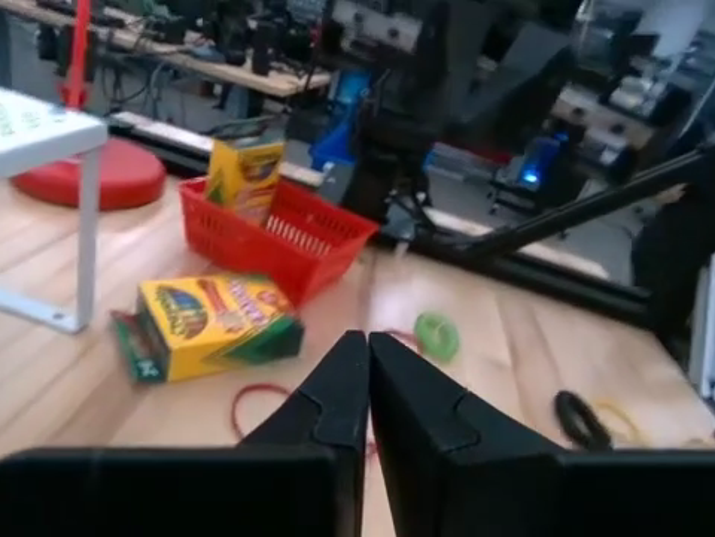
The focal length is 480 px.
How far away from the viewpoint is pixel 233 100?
204.8 centimetres

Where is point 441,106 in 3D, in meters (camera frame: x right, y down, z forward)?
(0.034, -0.066, 0.199)

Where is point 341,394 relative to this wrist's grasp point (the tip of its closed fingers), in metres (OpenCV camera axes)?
(-0.005, -0.001, -0.036)

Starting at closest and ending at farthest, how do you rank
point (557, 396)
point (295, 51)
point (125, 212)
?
point (557, 396) → point (125, 212) → point (295, 51)

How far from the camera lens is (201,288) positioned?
337 mm

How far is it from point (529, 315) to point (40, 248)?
1.518 feet

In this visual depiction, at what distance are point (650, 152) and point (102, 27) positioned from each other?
6.313 ft

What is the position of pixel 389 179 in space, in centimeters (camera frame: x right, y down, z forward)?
(3.5, -9.9, 54.4)

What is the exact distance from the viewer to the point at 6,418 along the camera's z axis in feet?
0.77

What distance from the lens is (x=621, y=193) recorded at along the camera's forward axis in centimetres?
52.0

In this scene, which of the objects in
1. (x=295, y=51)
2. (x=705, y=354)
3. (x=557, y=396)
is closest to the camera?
(x=557, y=396)

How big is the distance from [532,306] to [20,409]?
1.559 ft

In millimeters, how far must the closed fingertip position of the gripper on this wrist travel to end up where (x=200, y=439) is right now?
191

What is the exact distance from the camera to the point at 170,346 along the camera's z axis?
27.8 centimetres

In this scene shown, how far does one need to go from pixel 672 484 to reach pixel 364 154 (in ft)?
1.69

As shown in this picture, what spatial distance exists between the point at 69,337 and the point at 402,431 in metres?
0.29

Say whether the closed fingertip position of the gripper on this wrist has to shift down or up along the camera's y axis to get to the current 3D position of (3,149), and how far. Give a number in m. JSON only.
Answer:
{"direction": "up", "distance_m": 0.069}

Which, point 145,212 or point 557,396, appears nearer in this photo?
point 557,396

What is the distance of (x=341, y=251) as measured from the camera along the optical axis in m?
0.40

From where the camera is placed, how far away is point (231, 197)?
41.5 centimetres

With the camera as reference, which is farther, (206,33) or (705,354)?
(206,33)

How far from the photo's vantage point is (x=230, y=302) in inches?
13.10

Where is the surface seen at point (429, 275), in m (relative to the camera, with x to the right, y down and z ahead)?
(0.077, 0.007, 0.532)

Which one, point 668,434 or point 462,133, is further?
point 668,434

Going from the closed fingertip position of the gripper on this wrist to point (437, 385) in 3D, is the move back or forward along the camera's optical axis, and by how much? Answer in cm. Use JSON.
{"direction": "back", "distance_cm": 3.2}

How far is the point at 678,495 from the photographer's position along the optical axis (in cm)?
3.7

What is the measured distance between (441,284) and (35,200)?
406mm
